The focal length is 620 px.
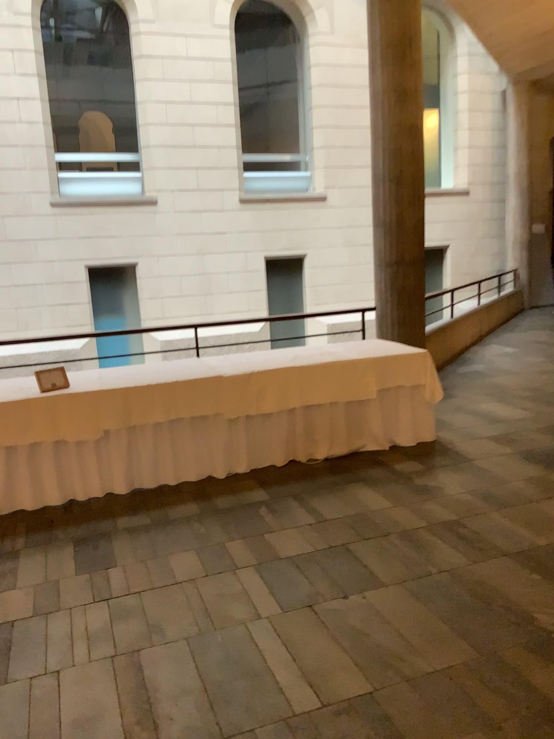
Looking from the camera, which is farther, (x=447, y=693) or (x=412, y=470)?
(x=412, y=470)

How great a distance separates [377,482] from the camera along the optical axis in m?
4.12

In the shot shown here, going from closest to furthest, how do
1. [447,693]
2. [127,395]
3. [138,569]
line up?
[447,693], [138,569], [127,395]

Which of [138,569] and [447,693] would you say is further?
[138,569]

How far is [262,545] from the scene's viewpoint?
10.9 feet

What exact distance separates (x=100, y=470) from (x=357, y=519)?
5.75 feet

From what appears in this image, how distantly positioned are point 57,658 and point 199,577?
760 millimetres

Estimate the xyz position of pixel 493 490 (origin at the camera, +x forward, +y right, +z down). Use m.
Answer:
(3.86, 1.36, 0.81)

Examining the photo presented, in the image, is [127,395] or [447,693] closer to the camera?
[447,693]

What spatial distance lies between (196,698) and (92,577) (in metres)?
1.11

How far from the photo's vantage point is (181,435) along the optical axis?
4.29 meters

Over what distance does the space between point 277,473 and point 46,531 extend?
156 centimetres

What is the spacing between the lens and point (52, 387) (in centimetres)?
430

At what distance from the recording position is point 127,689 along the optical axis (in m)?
2.25

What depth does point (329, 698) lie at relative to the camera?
2.15 meters

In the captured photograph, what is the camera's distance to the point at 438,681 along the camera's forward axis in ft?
7.20

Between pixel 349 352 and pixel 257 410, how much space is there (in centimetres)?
91

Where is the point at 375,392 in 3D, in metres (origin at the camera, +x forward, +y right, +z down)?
(4.73, 0.76, 0.24)

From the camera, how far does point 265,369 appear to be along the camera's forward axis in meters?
4.43

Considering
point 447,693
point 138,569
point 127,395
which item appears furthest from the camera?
point 127,395

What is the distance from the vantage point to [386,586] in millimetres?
2842

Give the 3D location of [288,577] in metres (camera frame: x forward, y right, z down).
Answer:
(2.97, 0.06, 1.04)

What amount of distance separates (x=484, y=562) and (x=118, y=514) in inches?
85.3
